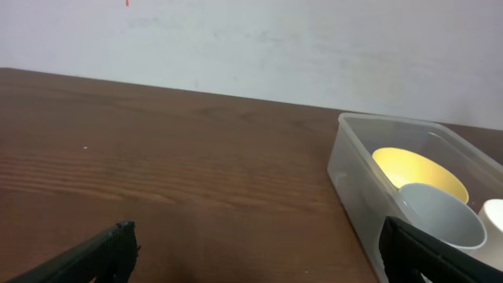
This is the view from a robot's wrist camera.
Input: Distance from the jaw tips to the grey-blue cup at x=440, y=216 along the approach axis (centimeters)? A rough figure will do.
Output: 13 cm
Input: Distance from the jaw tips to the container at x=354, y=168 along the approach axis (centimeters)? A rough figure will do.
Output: 20 cm
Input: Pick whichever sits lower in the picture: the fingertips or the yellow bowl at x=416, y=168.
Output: the fingertips
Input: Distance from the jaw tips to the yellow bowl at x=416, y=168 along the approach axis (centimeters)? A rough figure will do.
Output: 24 cm
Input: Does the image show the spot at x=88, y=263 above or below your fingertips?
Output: below
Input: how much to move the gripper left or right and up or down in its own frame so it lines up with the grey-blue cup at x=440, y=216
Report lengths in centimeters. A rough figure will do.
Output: right: 19 cm and down: 11 cm
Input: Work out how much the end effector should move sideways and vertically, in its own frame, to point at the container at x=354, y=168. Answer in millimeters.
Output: right: 126 mm and down: 98 mm
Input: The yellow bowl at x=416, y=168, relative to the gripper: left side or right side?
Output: right
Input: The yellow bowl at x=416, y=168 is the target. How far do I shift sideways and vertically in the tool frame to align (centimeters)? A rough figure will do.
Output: right: 23 cm and down: 12 cm
